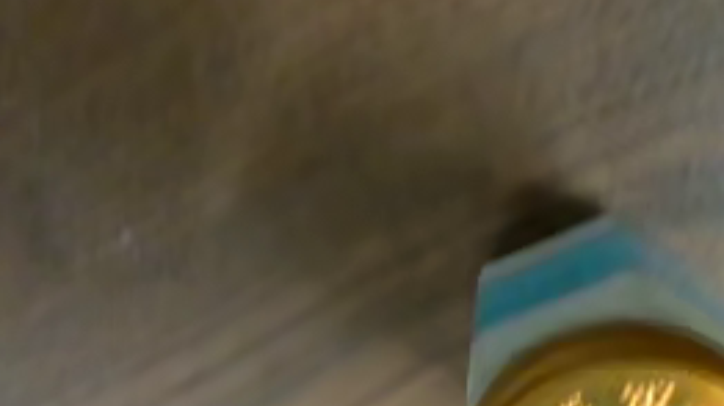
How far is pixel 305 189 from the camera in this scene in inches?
5.72

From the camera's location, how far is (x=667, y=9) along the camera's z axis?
12.9 centimetres

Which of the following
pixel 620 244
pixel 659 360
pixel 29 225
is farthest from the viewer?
pixel 29 225

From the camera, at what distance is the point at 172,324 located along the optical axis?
6.10 inches

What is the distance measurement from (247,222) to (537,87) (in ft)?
0.165

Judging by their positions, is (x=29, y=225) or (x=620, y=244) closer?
(x=620, y=244)

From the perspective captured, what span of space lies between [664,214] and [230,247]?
0.069m

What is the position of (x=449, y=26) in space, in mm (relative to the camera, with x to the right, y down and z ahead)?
(13, -26, 135)

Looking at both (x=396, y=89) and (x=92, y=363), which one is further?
(x=92, y=363)

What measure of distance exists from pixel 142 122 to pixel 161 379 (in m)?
0.043

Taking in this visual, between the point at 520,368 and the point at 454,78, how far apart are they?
53mm

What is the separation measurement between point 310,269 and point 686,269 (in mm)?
61

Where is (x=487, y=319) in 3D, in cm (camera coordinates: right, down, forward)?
(1.7, 1.6, 12.1)

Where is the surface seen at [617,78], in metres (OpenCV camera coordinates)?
(0.039, -0.019, 0.133)

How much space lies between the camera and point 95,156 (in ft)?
0.489

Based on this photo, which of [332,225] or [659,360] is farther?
[332,225]

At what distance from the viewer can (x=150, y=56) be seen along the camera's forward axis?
0.143 meters

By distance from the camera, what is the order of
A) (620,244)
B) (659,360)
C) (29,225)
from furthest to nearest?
(29,225), (620,244), (659,360)

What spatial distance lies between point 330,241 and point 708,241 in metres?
0.061

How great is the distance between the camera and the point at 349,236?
0.479 ft

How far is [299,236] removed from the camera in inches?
5.80

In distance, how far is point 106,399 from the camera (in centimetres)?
16.1

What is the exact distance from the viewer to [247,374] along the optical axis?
0.510 feet
